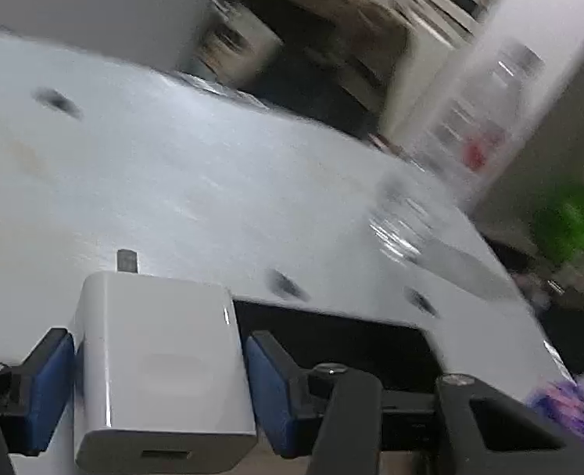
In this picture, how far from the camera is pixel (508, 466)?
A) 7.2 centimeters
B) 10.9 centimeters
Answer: A)
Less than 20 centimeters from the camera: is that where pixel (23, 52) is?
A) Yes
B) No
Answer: B)
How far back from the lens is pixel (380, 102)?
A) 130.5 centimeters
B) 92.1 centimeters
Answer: A)
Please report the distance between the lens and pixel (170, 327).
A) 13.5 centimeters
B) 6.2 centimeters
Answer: A)
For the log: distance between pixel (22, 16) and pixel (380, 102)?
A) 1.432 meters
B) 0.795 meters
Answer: B)
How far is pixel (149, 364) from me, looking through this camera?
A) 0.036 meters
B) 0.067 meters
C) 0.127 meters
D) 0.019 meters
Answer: C)
